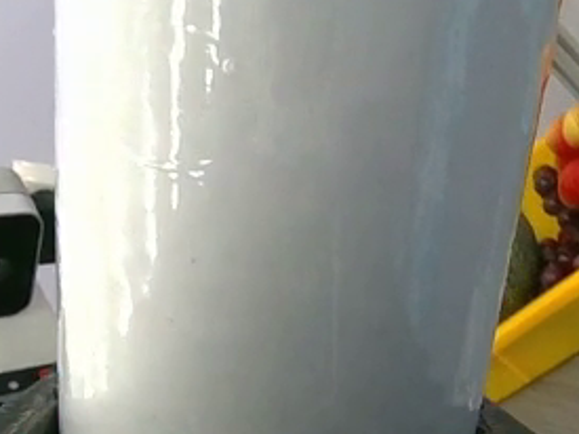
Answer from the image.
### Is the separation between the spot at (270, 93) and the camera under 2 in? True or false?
False.

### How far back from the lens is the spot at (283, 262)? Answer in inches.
3.4 in.

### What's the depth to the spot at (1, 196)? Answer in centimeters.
23.4 cm.

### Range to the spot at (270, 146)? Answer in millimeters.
85 mm.

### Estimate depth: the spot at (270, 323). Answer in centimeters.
8.9 cm.

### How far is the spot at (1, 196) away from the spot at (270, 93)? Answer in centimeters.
17.1 cm.

